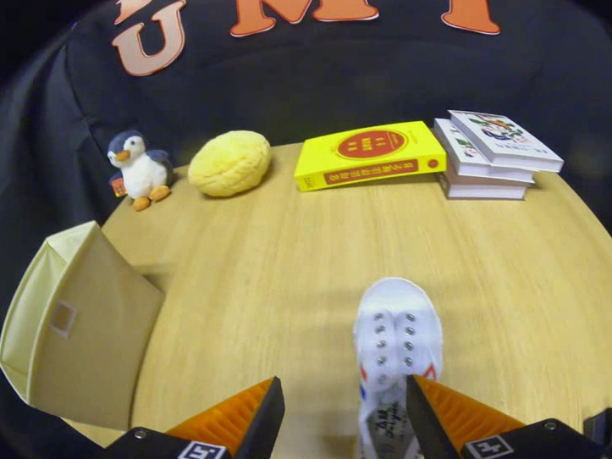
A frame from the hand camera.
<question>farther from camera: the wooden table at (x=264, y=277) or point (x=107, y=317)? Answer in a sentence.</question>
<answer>Of the wooden table at (x=264, y=277) and point (x=107, y=317), the one with the larger depth is the wooden table at (x=264, y=277).</answer>
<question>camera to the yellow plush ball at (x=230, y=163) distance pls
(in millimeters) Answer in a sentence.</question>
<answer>The yellow plush ball at (x=230, y=163) sits 479 mm from the camera.</answer>
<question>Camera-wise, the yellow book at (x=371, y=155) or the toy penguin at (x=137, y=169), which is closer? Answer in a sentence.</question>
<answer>Checking the yellow book at (x=371, y=155) against the toy penguin at (x=137, y=169), the one with less depth is the yellow book.</answer>
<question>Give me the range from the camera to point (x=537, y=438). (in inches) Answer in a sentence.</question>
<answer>In this image, the depth of point (x=537, y=438) is roughly 1.5 in.</answer>
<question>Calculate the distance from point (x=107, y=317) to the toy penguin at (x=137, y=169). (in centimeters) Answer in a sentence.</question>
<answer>The distance separating point (x=107, y=317) and the toy penguin at (x=137, y=169) is roughly 44.9 cm.</answer>
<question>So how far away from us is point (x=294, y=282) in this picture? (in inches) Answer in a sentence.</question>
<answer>Point (x=294, y=282) is at a depth of 13.7 in.</answer>
